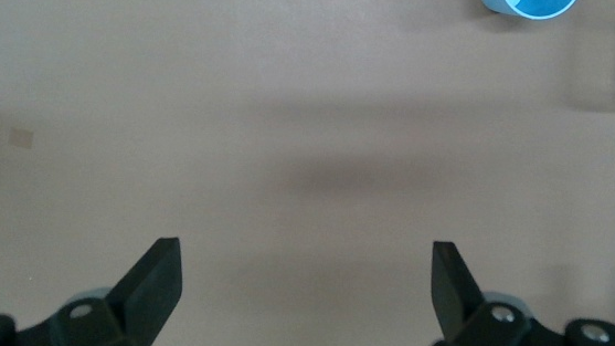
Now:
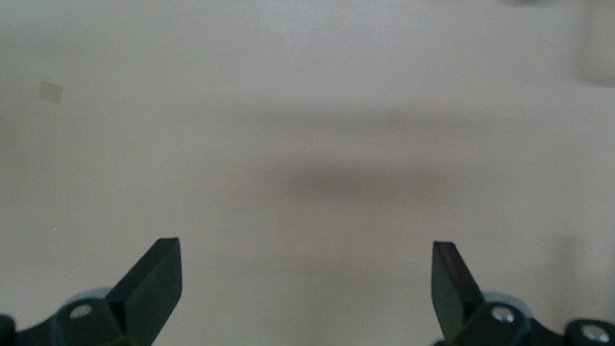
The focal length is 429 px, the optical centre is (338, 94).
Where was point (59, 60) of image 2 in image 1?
[28, 105]
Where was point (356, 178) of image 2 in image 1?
[340, 215]
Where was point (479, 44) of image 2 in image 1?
[462, 73]
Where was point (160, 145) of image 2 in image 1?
[137, 188]
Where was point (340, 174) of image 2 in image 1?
[324, 211]
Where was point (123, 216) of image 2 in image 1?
[102, 262]
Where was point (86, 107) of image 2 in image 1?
[59, 152]
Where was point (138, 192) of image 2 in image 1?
[117, 237]
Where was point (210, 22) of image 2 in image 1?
[183, 61]
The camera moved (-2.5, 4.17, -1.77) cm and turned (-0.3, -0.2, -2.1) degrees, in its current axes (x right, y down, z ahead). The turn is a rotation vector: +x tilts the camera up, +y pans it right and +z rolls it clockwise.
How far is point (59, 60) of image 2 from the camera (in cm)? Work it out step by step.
Same point in image 1: (28, 105)
Lens distortion: small
With the camera's turn undone = (28, 105) rotated by (0.3, 0.2, 2.1) degrees = (30, 91)
Disparity in y = 91 − 60 = 31 px
Pixels from centre = 91 − 94 = -3 px
Depth = (focal length × move down − pixels from centre × move ahead) / disparity = (429 × 4.17 − (-3) × (-1.77)) / 31 = (1788.93 − 5.31) / 31 = 1783.62 / 31 = 57.5 cm
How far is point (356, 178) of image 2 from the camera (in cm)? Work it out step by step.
Same point in image 1: (340, 215)
Lens distortion: small
With the camera's turn undone = (340, 215) rotated by (0.3, 0.2, 2.1) degrees = (337, 213)
Disparity in y = 213 − 178 = 35 px
Pixels from centre = 213 − 94 = 119 px
Depth = (focal length × move down − pixels from centre × move ahead) / disparity = (429 × 4.17 − 119 × (-1.77)) / 35 = (1788.93 − (-210.63)) / 35 = 1999.56 / 35 = 57.1 cm
